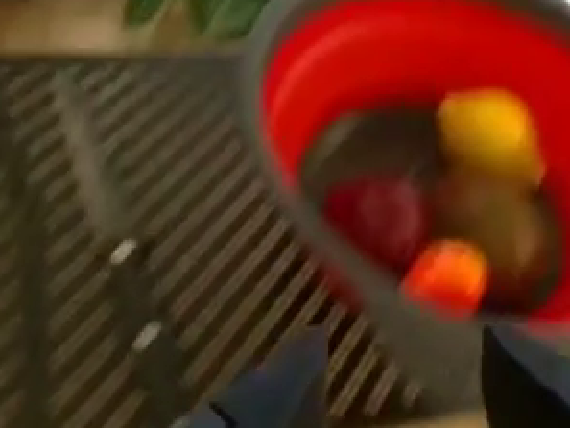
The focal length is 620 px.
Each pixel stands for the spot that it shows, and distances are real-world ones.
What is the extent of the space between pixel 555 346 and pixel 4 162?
24.5cm

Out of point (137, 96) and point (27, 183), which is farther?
point (137, 96)

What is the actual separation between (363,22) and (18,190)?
0.568ft

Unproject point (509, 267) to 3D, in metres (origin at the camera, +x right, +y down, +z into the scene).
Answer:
(0.098, 0.023, 0.260)

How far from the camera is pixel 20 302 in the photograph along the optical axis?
10.24 inches

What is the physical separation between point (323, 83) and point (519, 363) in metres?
0.226

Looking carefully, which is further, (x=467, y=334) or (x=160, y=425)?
(x=160, y=425)

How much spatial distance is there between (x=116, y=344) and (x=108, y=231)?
0.169 ft

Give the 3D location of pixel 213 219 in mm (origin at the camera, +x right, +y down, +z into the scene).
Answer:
(-31, 3, 291)

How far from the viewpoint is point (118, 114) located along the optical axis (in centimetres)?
31.7

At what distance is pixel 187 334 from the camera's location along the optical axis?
0.843ft

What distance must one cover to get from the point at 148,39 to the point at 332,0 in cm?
29.3

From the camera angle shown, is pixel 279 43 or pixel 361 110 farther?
pixel 361 110

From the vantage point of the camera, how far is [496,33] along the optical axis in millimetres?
304

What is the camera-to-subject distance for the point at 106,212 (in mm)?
284

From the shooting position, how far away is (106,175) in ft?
0.968

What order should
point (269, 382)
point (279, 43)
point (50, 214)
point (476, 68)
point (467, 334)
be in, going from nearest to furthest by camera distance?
point (269, 382) → point (467, 334) → point (279, 43) → point (50, 214) → point (476, 68)

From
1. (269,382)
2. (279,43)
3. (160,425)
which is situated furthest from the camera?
(279,43)

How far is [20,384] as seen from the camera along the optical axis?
0.242m

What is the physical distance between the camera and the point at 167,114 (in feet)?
1.054

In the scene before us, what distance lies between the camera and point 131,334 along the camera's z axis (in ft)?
0.838

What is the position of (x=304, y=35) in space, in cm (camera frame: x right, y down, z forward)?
(0.9, -7.8, 27.6)

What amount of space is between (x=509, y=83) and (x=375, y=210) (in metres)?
0.103
